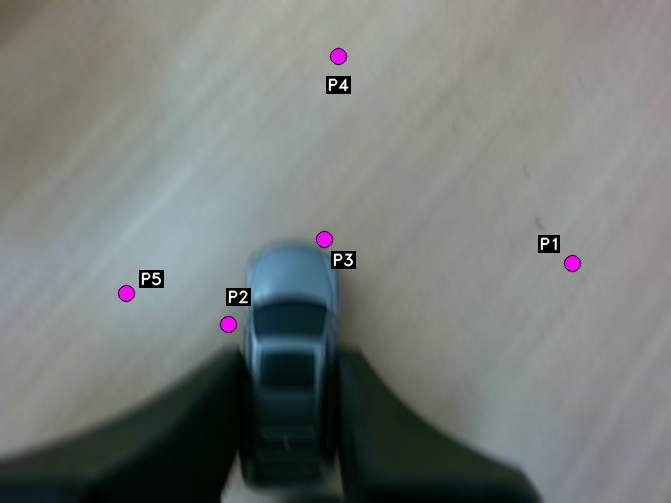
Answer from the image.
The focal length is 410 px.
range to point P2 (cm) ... 12
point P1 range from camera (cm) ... 11
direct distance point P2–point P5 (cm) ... 3
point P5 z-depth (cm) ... 11
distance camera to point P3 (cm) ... 12
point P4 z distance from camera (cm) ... 12
